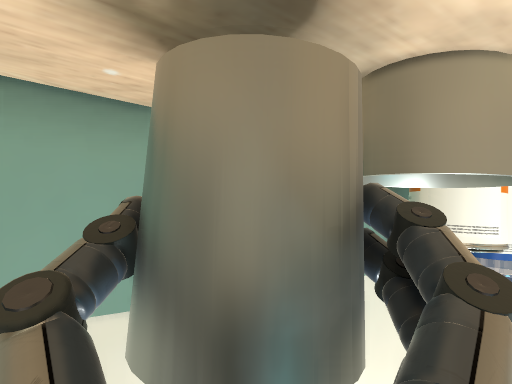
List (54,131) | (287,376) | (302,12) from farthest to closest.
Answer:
(54,131) → (302,12) → (287,376)

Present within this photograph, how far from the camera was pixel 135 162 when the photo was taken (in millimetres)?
261

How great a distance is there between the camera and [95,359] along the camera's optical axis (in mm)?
65

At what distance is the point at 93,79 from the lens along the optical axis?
20.9 cm

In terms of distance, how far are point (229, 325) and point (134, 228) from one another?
4.4 centimetres

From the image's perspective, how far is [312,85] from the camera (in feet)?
0.27

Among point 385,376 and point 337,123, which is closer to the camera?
point 337,123

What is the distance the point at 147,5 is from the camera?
127 millimetres

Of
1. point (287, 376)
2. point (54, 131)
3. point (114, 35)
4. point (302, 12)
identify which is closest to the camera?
point (287, 376)

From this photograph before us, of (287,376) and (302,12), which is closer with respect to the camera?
(287,376)

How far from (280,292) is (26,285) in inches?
2.37

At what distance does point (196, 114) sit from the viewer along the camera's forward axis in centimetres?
8.1

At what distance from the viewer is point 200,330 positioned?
75 mm

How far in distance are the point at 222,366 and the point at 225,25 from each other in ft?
0.43

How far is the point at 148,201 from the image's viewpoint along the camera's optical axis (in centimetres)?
9.0

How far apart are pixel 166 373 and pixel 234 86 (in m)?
0.07

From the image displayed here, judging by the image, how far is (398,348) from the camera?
0.48 metres

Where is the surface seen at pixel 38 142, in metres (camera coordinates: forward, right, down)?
(0.223, -0.154, -0.035)

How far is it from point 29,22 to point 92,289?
5.27 inches

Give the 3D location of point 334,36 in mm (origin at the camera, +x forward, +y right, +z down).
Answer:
(144, 36, -71)

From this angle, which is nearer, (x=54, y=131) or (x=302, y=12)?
(x=302, y=12)

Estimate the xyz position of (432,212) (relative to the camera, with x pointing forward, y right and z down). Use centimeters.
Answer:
(9.2, 5.2, 0.6)

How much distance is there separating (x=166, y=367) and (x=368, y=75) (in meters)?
0.18
